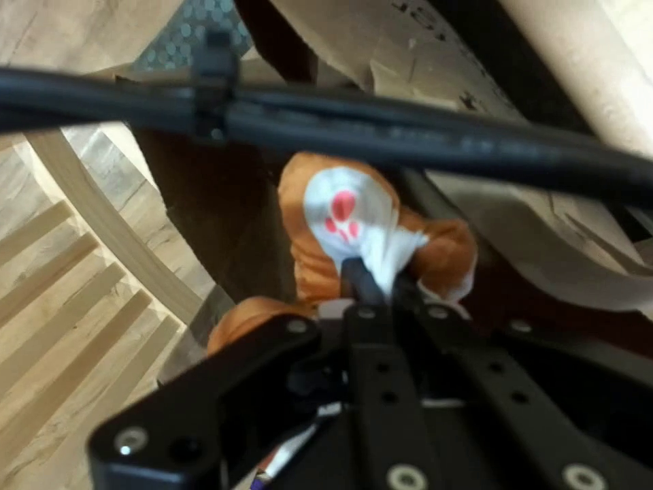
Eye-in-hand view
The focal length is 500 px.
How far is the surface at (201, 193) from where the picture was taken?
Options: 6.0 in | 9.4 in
9.4 in
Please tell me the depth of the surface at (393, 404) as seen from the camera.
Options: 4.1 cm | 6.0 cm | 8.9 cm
8.9 cm
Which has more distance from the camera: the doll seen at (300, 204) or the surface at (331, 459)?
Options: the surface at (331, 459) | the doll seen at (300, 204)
the doll seen at (300, 204)
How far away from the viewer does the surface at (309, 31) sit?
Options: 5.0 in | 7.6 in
7.6 in
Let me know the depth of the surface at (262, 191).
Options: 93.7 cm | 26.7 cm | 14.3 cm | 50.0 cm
26.7 cm
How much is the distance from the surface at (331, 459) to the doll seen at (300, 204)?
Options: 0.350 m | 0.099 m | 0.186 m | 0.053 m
0.099 m
